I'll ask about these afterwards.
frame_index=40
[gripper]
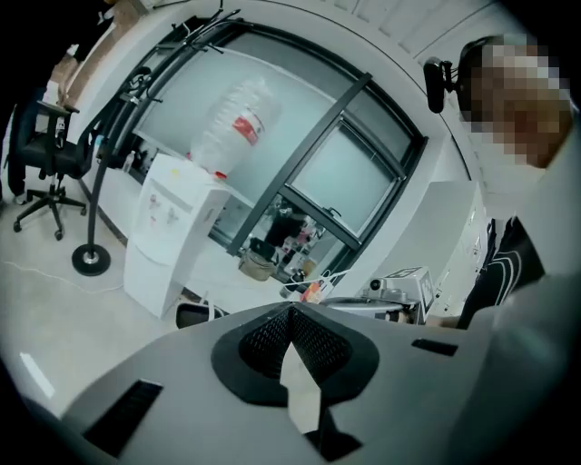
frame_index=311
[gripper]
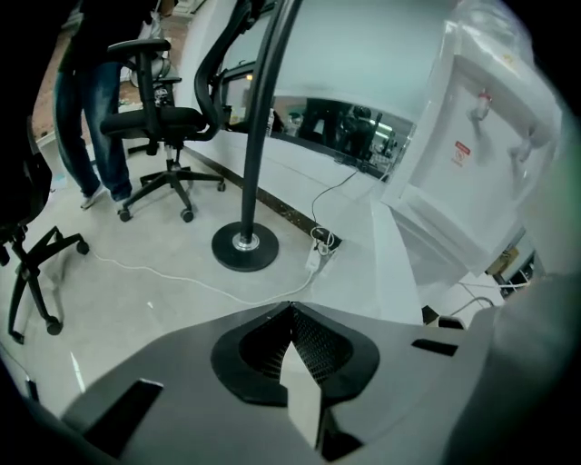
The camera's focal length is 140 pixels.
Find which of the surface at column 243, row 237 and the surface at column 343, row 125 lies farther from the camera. The surface at column 343, row 125
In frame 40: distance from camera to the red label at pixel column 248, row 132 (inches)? 18 in
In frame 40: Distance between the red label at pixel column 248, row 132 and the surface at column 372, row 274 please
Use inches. 44 in
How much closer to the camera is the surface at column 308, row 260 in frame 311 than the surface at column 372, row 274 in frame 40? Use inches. 11 in
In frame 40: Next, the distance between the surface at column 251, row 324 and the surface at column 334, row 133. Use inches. 53 in
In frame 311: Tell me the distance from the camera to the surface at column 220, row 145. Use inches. 39 in
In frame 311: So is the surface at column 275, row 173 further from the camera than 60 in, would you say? No
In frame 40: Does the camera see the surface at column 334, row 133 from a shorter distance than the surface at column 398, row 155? Yes
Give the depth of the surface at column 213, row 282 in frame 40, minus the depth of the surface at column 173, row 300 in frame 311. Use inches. 18 in
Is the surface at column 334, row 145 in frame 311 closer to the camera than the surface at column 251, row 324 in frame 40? No
